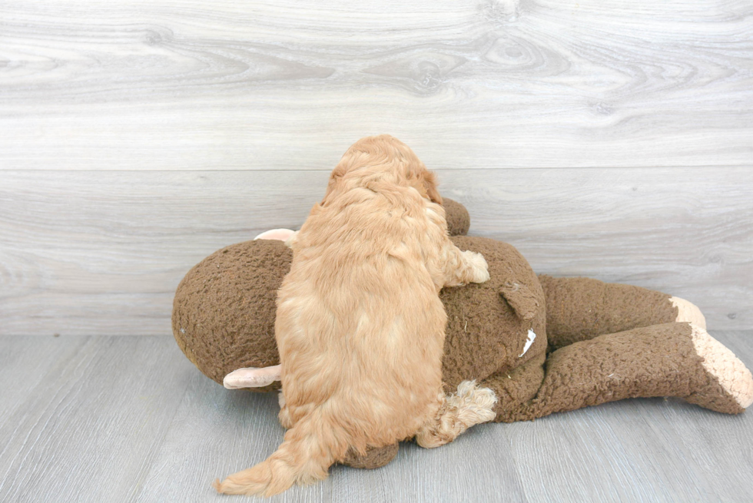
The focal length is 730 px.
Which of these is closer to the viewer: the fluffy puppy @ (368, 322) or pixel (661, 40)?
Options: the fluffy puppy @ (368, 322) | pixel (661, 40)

the fluffy puppy @ (368, 322)

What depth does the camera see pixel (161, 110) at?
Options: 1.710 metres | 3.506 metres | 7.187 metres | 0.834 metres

0.834 metres

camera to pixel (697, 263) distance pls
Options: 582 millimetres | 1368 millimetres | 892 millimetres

892 millimetres

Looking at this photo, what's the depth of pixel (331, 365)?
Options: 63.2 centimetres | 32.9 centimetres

63.2 centimetres

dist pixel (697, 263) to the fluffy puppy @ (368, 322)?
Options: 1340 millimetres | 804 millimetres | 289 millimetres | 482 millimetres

482 millimetres

